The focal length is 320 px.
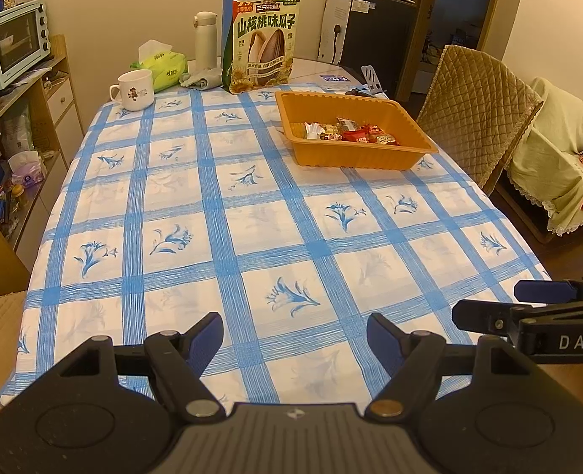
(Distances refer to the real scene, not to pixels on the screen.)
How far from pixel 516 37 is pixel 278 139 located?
6.707ft

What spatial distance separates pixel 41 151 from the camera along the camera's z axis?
0.983 meters

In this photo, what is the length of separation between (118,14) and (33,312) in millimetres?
1348

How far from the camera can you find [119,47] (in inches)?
43.04

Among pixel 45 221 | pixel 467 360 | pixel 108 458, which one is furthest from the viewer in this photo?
pixel 45 221

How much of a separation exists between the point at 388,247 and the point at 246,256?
19.4 cm

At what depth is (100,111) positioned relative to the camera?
645 millimetres

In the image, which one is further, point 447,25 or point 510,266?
point 447,25

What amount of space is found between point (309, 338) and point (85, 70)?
1.563m

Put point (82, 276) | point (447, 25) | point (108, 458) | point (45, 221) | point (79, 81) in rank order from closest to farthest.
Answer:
point (108, 458) < point (82, 276) < point (45, 221) < point (79, 81) < point (447, 25)

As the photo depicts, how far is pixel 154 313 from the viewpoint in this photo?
1.045 ft

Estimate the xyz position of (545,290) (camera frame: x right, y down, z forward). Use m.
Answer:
(0.206, 0.042, 0.190)

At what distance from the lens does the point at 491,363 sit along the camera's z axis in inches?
2.93

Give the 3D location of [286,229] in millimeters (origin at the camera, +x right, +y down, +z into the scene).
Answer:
(-7, -10, 426)

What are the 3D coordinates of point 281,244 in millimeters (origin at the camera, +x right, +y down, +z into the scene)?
(-13, 9, 407)

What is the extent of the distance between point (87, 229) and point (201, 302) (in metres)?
0.219

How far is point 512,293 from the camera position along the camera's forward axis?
1.269 feet

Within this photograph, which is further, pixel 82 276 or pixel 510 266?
pixel 510 266

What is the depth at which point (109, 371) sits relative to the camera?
68 millimetres

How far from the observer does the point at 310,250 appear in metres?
0.404

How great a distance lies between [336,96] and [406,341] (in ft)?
2.029

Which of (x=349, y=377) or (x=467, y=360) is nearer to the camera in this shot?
(x=467, y=360)

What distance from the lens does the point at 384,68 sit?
1164 millimetres
